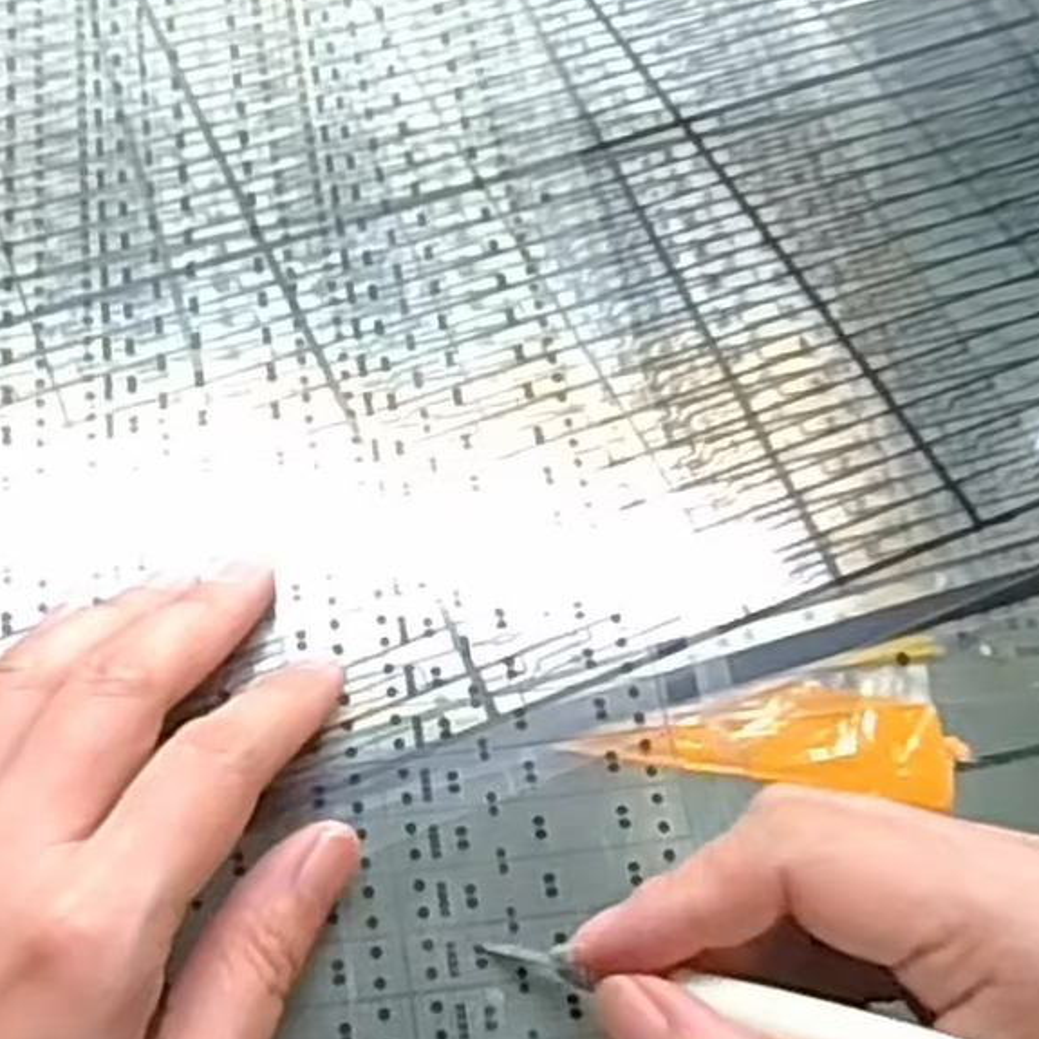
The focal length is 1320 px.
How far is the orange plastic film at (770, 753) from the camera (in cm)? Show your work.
Edge pixels: (579, 740), (955, 792)
Physical size ≈ 7.8 cm
Size in pixels = √((955 − 579)² + (792 − 740)²) = 380 px
Depth = focal length × physical size ÷ size in pixels = 1320 × 7.8 ÷ 380 = 27.1 cm
